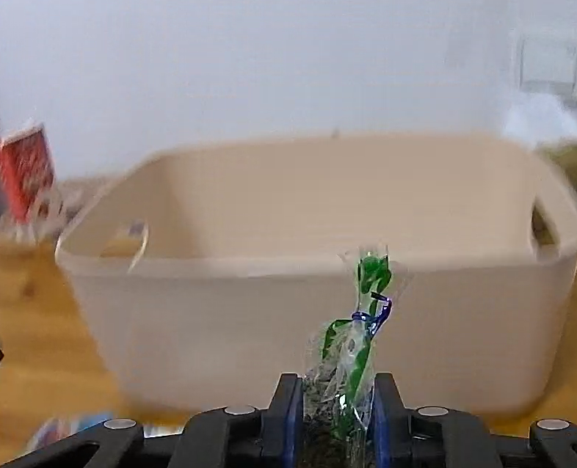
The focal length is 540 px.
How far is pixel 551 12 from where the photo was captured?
57.0 centimetres

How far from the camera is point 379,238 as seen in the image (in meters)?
0.451

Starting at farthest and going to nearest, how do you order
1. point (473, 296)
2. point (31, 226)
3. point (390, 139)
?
point (31, 226) → point (390, 139) → point (473, 296)

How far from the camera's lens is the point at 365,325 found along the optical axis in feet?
0.467

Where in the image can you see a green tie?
(342, 406)

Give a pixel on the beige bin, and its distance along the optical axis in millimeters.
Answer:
(328,275), 242 millimeters

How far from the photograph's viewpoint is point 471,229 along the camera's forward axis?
427 mm

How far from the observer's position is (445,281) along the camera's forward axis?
23.8 cm

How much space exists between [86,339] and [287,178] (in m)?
0.210

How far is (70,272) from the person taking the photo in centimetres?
27.5

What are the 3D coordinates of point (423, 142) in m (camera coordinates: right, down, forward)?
(0.104, -0.072, 0.414)

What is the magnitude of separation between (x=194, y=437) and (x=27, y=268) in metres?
0.538

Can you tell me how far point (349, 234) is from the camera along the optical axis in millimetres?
454

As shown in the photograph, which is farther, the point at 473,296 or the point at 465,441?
the point at 473,296

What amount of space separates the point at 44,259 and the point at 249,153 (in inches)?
11.19

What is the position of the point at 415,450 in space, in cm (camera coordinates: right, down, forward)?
(2.3, 3.9, 9.2)

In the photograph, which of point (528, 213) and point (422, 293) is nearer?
point (422, 293)

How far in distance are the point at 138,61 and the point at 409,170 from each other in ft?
1.528

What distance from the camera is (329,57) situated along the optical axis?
2.174 ft
